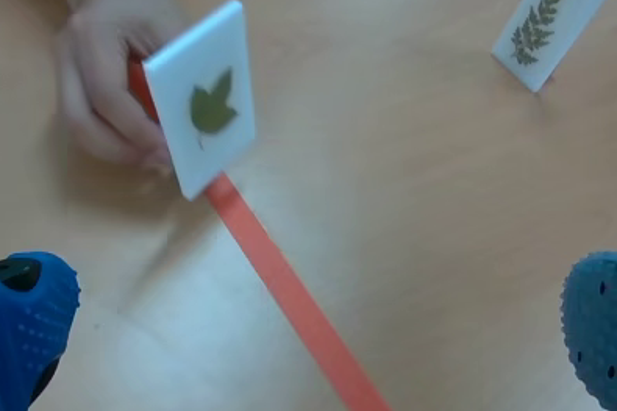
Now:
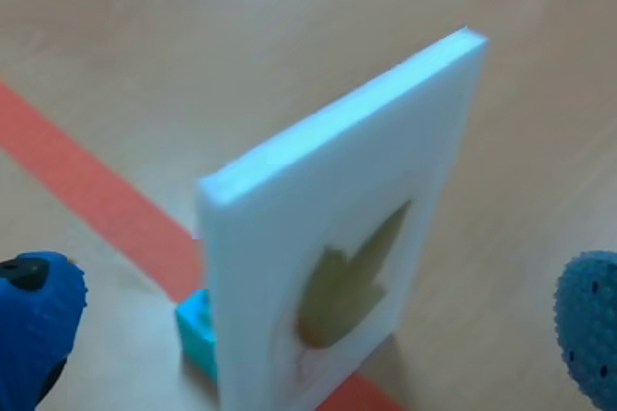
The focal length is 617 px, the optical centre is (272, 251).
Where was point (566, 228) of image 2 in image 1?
[435, 249]
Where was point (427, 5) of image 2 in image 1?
[418, 111]
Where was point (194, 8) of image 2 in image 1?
[286, 77]
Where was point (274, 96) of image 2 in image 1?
[313, 139]
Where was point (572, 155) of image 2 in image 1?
[458, 216]
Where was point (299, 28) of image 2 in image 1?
[340, 105]
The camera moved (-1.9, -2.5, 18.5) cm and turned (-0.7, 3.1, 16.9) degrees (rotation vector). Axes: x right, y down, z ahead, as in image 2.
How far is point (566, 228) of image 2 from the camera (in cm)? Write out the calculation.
Same point in image 1: (435, 249)
Lens distortion: small
With the camera's turn undone = (435, 249) rotated by (0.7, -3.1, -16.9) degrees = (392, 200)
Shift in x = 392 - 566 = -174 px
Pixels from centre = 392 - 272 = 120 px
Depth = (focal length * move right - pixels from centre * move ahead) / shift = (617 * (-1.9) - 120 * 18.5) / (-174) = (-1172.3 - 2220) / (-174) = -3392.3 / (-174) = 19.5 cm
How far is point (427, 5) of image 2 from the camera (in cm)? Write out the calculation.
Same point in image 1: (418, 111)
Lens distortion: small
With the camera's turn undone = (418, 111) rotated by (0.7, -3.1, -16.9) degrees = (336, 73)
Shift in x = 336 - 427 = -91 px
Pixels from centre = 336 - 272 = 64 px
Depth = (focal length * move right - pixels from centre * move ahead) / shift = (617 * (-1.9) - 64 * 18.5) / (-91) = (-1172.3 - 1184) / (-91) = -2356.3 / (-91) = 25.9 cm
